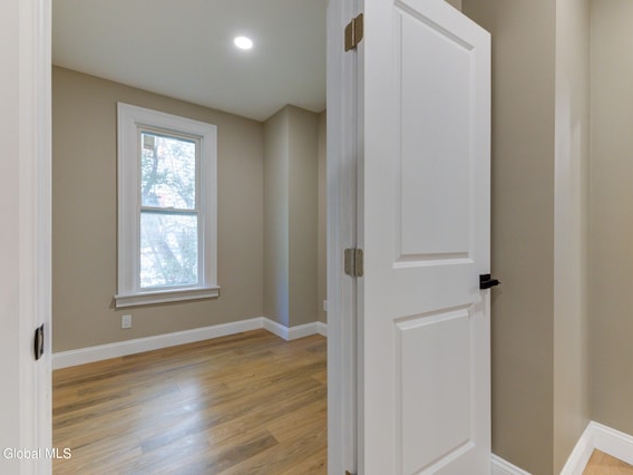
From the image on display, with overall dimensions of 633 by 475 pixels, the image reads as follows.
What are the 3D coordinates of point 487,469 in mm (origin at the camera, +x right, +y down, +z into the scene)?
(774, 1052, 1329)

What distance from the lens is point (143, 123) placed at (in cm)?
295

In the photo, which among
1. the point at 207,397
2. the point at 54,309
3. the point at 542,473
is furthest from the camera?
the point at 54,309

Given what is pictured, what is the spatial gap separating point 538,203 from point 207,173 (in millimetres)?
3074

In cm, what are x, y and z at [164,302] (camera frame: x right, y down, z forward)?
(-160, 69, 308)

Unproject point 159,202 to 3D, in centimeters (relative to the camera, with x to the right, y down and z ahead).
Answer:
(-166, -37, 310)

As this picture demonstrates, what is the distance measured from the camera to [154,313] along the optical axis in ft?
9.93

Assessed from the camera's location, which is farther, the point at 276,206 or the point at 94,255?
the point at 276,206

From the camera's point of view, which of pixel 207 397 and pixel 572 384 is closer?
pixel 572 384

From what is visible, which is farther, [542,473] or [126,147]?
[126,147]

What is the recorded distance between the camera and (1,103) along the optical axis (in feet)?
1.74

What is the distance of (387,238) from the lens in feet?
3.28

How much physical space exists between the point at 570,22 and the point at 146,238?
11.5 ft

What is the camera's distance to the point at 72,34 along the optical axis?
2.17m

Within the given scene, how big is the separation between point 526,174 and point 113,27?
2807 mm

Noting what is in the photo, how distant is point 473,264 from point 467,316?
0.22 meters

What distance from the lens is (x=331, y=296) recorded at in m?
1.07

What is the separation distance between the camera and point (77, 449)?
1.59 metres

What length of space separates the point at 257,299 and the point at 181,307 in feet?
3.01

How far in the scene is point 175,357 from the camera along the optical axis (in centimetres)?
283

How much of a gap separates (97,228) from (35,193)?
2.64 m

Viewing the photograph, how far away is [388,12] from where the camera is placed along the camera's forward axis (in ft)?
3.23

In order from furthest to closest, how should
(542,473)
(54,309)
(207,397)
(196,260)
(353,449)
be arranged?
1. (196,260)
2. (54,309)
3. (207,397)
4. (542,473)
5. (353,449)
